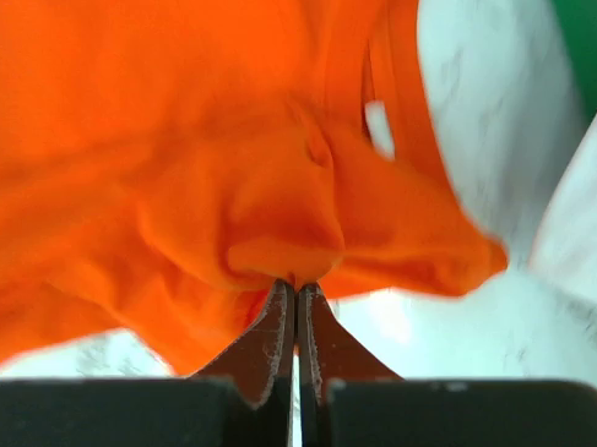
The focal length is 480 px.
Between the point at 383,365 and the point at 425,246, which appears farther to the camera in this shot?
the point at 425,246

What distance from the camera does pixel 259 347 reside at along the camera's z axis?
0.304 ft

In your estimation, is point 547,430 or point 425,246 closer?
point 547,430

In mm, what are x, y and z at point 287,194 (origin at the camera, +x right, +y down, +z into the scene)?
(-5, -14, 222)

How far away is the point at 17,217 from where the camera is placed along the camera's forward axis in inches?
9.75

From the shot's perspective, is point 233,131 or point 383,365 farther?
point 233,131

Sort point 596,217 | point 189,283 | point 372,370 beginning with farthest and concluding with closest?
point 189,283 → point 596,217 → point 372,370

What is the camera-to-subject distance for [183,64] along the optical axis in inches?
9.96

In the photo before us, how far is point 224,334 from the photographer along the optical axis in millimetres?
224

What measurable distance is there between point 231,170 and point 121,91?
0.254 ft

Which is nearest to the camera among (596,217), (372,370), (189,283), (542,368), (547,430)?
(547,430)

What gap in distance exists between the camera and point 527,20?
0.837 ft

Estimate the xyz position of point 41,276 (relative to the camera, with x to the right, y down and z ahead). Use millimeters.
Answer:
(-133, 27, 246)

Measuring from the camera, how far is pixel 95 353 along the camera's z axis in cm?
26.2

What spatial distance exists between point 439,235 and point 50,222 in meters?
0.19

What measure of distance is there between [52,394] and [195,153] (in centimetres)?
22.0

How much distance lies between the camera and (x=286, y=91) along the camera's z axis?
253 mm

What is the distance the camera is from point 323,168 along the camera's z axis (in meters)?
0.23

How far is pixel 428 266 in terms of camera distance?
0.755ft

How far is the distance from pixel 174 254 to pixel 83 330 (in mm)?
73

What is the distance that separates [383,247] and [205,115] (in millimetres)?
117

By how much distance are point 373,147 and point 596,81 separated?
11.4 centimetres

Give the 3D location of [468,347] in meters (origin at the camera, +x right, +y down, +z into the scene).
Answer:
(0.094, 0.068, 0.262)
